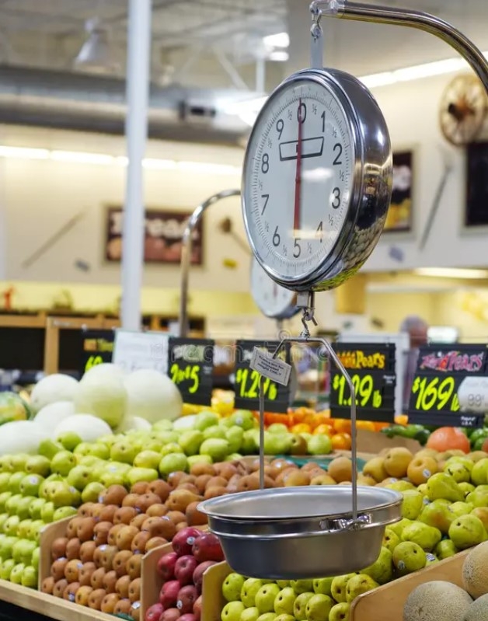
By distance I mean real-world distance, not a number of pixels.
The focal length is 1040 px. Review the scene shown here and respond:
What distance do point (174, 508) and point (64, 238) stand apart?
10.7 metres

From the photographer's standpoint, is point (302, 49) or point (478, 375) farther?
point (302, 49)

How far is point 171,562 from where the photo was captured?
249 centimetres

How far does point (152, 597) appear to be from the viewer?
252 cm

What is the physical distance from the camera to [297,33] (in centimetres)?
990

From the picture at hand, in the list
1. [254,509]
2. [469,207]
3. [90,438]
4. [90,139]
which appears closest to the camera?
[254,509]

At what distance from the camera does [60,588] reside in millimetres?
2842

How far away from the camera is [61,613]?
2.73 meters

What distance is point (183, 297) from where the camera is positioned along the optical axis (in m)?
5.20

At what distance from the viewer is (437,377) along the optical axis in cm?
313

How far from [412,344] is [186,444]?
693 centimetres

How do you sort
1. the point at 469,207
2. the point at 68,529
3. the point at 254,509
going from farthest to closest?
the point at 469,207 > the point at 68,529 > the point at 254,509

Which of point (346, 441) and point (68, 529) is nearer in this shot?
point (68, 529)

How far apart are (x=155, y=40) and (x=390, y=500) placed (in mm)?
10253

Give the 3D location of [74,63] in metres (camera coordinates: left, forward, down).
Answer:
(1.86, 11.46, -2.72)

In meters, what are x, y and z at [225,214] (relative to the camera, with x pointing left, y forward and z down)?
(0.25, 14.19, -1.31)

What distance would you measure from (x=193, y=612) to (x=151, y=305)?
1146 centimetres

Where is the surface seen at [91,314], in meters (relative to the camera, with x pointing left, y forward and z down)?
(1.88, 12.81, 0.05)

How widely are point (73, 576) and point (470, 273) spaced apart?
971 centimetres

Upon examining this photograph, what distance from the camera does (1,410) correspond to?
13.0 feet

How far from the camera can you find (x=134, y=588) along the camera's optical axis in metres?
2.60

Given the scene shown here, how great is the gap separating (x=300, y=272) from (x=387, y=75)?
30.7 feet

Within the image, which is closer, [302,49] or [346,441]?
[346,441]
